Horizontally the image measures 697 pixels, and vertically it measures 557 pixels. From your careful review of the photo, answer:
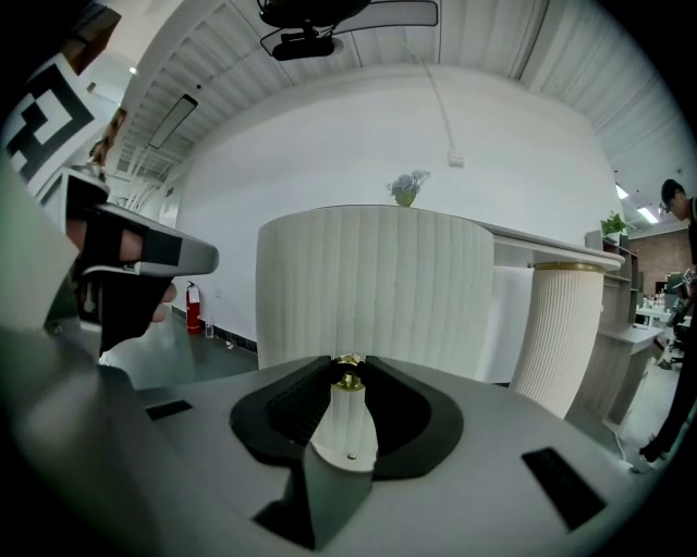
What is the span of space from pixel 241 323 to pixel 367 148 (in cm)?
153.2

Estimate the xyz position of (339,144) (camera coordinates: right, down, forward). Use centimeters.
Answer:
(-5.6, -88.7, 91.9)

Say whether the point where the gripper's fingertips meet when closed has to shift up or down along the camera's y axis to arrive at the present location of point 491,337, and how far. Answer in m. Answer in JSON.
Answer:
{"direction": "down", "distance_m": 0.275}

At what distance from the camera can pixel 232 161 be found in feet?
4.018

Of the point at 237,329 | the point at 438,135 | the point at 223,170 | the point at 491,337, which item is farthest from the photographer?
the point at 223,170

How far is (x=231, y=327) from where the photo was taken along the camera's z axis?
3.803 ft

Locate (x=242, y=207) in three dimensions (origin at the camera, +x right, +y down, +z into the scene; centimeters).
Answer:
(-85.8, -56.6, 114.3)

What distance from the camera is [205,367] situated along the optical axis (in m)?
0.816

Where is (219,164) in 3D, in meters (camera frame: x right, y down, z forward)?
(-1.388, -1.213, 1.294)

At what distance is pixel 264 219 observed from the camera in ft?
3.510

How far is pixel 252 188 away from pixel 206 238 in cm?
71.6

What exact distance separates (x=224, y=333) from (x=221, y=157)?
1843 mm

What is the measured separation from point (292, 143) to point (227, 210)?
801 millimetres

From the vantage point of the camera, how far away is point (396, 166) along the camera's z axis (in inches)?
32.32

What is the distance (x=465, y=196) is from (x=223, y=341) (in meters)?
2.017

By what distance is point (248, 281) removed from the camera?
1.099m

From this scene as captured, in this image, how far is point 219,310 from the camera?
1.201m

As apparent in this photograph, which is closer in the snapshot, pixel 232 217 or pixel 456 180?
pixel 456 180

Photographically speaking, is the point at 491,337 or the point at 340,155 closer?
the point at 491,337

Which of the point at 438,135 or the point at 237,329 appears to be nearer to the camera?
the point at 438,135

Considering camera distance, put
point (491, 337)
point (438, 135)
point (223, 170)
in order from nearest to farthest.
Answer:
point (491, 337) → point (438, 135) → point (223, 170)

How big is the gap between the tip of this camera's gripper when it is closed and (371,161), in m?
1.071

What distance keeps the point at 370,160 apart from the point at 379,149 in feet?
0.317

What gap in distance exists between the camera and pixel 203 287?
127.7cm

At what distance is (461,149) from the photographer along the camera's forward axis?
713 mm

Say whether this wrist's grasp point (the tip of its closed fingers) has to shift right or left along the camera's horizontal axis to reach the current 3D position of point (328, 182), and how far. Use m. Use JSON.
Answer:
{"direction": "left", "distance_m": 0.113}

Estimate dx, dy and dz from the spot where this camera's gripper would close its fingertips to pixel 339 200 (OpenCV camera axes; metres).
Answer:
(-0.043, -0.501, 0.807)
